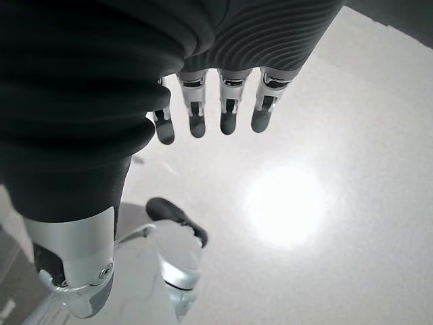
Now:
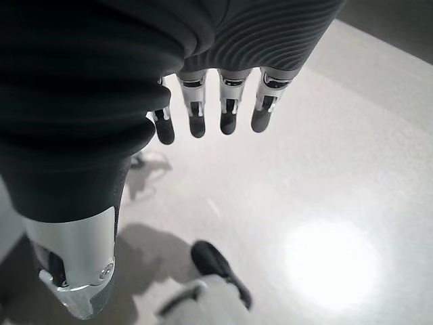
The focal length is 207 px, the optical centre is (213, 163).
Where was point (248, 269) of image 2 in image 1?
[204, 211]
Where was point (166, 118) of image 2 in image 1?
on the gripper
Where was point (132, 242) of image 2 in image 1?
hidden
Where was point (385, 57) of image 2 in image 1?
out of view
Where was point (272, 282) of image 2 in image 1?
[227, 217]
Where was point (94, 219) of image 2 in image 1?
on the gripper
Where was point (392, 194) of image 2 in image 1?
[316, 123]
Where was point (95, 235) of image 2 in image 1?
on the gripper
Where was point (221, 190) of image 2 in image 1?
[168, 147]
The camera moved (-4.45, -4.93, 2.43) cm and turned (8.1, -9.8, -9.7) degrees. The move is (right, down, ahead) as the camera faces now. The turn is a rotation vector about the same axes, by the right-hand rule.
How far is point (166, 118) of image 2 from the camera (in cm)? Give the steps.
Match in image 1: it moves with the camera, so can't triangulate
Estimated depth ~ 13.3 cm
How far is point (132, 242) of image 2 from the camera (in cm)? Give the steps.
Match in image 1: hidden, so can't triangulate
Estimated depth ~ 59.6 cm
